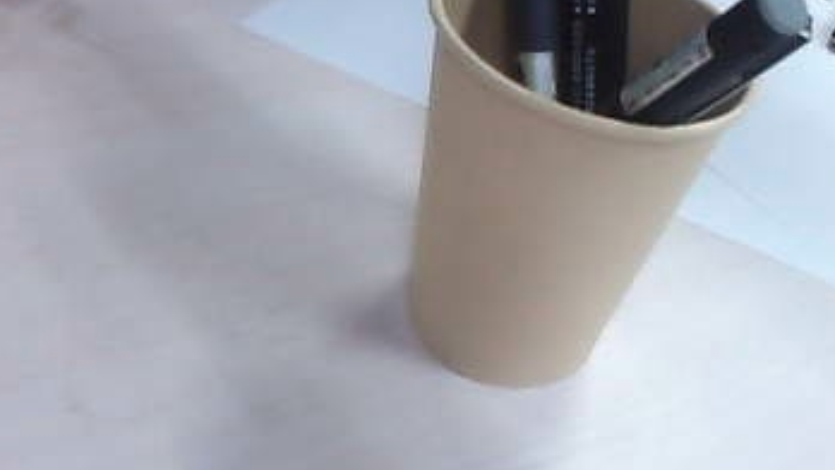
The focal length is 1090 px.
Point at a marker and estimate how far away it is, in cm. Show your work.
Pixel: (766, 25)
Endpoints: (697, 33), (737, 90)
Apparent size = √((737 - 697)² + (90 - 33)²) = 70 px
Actual size ≈ 1.3 cm
Distance from the camera = focal length · actual size / apparent size = 1090 · 1.3 / 70 = 20.2 cm
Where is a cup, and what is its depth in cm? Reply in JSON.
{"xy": [548, 197], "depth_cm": 22.0}
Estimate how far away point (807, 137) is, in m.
0.409
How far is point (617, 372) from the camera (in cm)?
28.8
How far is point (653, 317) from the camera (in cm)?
30.9
